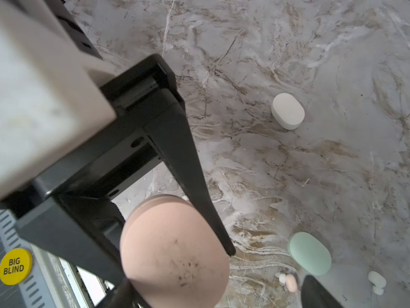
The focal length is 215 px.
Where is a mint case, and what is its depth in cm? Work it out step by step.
Position in the image: (310, 253)
Opposite edges: (299, 265), (320, 241)
Apparent span = √((320 - 299)² + (265 - 241)²) = 32 px
Actual span ≈ 4.2 cm
Depth = focal length · actual span / apparent span = 215 · 4.2 / 32 = 28.2 cm
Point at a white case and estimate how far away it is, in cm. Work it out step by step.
Position in the image: (287, 110)
Opposite edges: (275, 97), (299, 124)
Apparent span = √((299 - 275)² + (124 - 97)²) = 36 px
Actual span ≈ 6.0 cm
Depth = focal length · actual span / apparent span = 215 · 6.0 / 36 = 35.8 cm
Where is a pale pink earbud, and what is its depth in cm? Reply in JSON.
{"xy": [291, 282], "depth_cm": 29.8}
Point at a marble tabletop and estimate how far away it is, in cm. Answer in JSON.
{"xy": [381, 174], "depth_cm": 34.1}
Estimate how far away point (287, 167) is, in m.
0.35
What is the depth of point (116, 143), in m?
0.10
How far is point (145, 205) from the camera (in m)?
0.10
